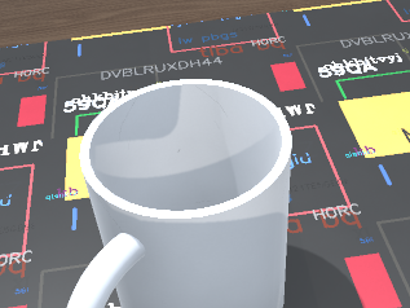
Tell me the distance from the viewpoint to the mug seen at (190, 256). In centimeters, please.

The camera is separated from the mug seen at (190, 256) by 17.9 cm.

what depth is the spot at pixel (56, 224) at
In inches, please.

Measured from the camera, the spot at pixel (56, 224) is 11.2 in away.

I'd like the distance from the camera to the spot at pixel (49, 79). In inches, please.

From the viewpoint of this photo, the spot at pixel (49, 79) is 14.8 in away.

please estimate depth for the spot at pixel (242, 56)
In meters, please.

The spot at pixel (242, 56) has a depth from the camera of 0.381 m.

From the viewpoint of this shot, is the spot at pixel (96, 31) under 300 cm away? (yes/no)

Yes.

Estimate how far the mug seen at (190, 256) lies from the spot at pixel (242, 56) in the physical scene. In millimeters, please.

In the real scene, the spot at pixel (242, 56) and the mug seen at (190, 256) are separated by 224 mm, point to point.

